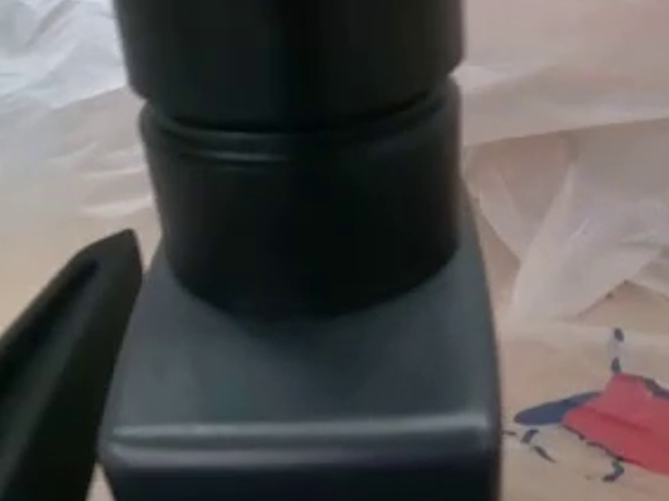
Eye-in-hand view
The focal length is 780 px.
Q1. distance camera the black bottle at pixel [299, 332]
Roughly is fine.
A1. Around 3 inches.

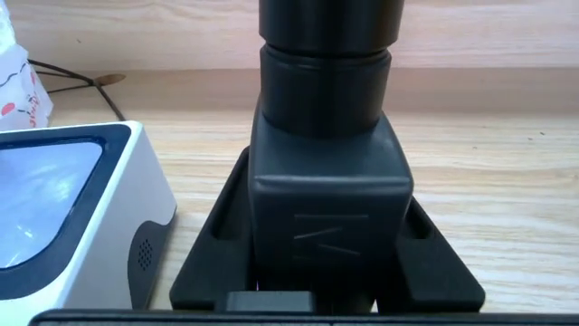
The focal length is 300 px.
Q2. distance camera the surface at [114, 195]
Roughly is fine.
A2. Around 5 inches.

